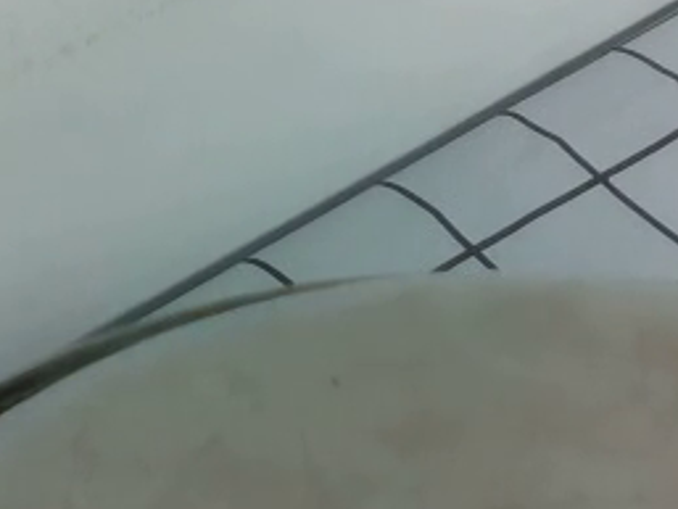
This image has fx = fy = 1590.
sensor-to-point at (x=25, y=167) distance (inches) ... 16
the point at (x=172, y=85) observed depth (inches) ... 17
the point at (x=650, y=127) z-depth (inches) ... 23
